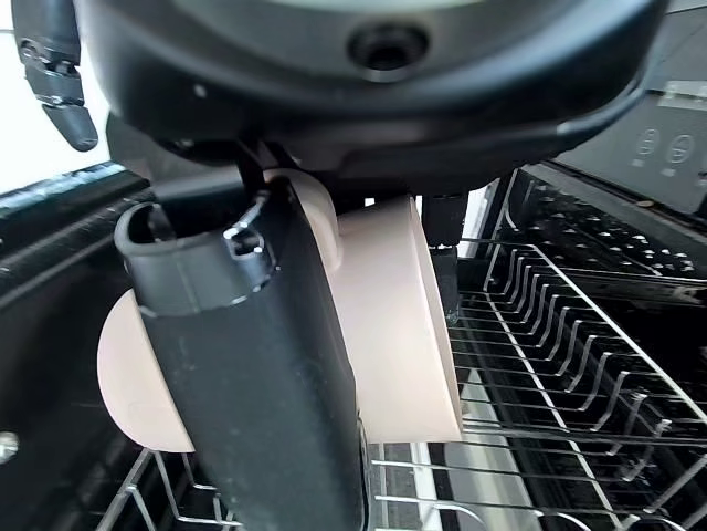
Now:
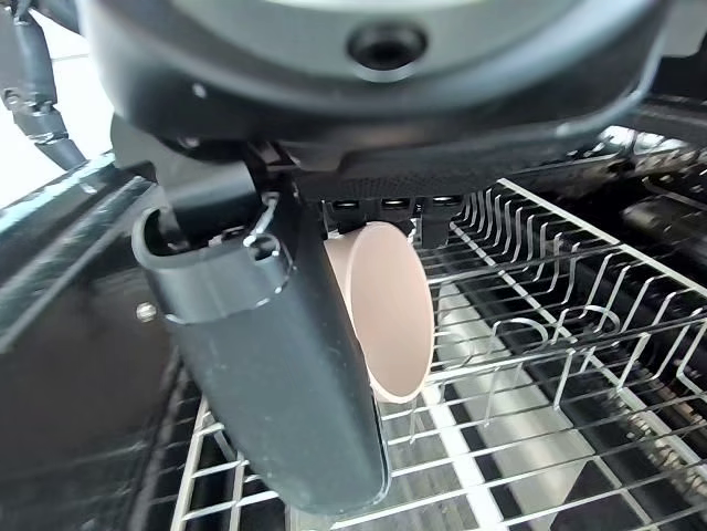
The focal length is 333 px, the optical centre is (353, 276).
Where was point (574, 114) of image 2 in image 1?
on the gripper
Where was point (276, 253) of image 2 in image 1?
moved
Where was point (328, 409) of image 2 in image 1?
moved
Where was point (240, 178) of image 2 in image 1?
moved
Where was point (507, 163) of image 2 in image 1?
on the gripper
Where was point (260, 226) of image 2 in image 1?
moved
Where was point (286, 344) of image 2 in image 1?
moved
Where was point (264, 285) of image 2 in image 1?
moved
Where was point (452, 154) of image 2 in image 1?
on the gripper
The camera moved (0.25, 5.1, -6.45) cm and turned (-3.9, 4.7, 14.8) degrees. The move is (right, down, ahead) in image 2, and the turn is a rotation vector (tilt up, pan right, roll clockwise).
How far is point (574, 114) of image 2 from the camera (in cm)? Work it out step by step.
In image 1: it moves with the camera, so can't triangulate
Depth by eye ~ 5.1 cm
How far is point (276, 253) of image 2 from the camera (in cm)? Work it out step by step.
In image 1: it moved, so can't triangulate
Depth by eye ~ 6.2 cm
